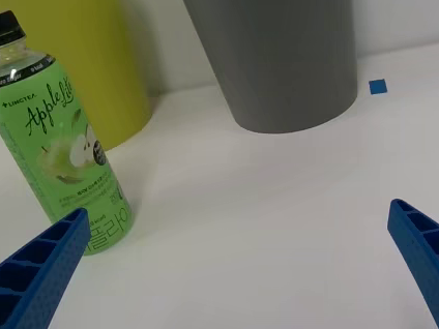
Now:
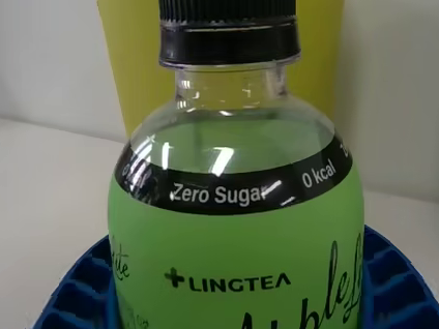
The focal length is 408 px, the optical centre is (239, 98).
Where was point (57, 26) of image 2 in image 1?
out of view
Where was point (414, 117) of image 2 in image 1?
[190, 37]
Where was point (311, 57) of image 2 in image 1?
[101, 22]
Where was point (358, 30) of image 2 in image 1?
out of view
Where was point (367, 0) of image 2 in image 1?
out of view
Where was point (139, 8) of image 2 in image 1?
out of view
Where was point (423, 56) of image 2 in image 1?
[181, 0]
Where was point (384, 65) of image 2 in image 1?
[162, 11]
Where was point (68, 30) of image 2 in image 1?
out of view
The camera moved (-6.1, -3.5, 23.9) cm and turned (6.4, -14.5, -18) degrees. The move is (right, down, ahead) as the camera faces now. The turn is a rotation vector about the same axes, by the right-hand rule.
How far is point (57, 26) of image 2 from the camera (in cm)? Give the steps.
Same point in image 1: out of view, so can't triangulate
Depth by eye ≈ 58.2 cm
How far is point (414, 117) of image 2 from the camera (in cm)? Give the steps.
Same point in image 1: (190, 37)
Lens distortion: small
With the camera's turn undone = (190, 37) rotated by (-6.4, 14.5, 18) degrees = (306, 86)
Shift in x = 306 - 414 = -108 px
Pixels from centre = 306 - 239 = 67 px
Depth = (focal length × move right - pixels from centre × move ahead) / shift = (408 × (-6.1) - 67 × 23.9) / (-108) = (-2488.8 - 1601.3) / (-108) = -4090.1 / (-108) = 37.9 cm
